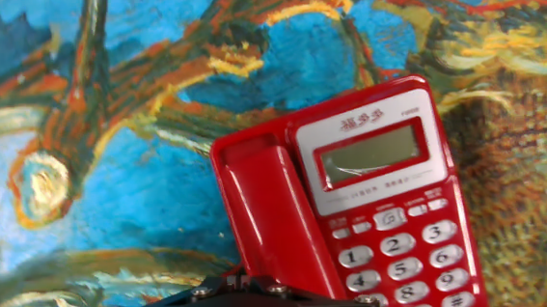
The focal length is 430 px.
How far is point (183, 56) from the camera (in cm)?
37.5
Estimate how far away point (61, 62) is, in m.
0.382
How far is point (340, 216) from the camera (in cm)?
31.3
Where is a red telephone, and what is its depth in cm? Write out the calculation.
Location: (338, 180)
Edges: (245, 268), (463, 201)
Size in the image = √((463 − 245)² + (268 − 201)²) = 228 px
Real size ≈ 16.2 cm
Depth = focal length × real size ÷ size in the image = 430 × 16.2 ÷ 228 = 30.6 cm
